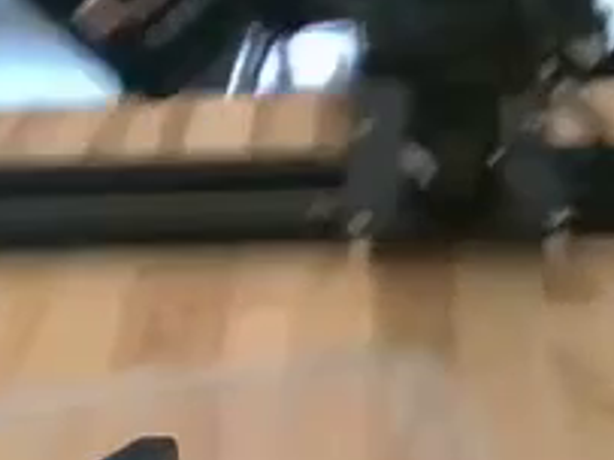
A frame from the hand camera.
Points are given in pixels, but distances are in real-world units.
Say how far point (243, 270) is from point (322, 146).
About 12.5 cm.
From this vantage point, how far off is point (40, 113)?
About 71.1 cm.
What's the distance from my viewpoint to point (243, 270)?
About 54.8 cm.
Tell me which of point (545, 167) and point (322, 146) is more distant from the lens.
Point (322, 146).
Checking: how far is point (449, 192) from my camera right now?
About 53.4 cm.
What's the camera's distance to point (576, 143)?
About 57.0 cm.
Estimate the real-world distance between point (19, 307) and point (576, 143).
About 32.8 cm.
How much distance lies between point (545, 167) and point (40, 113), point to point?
About 36.4 cm.
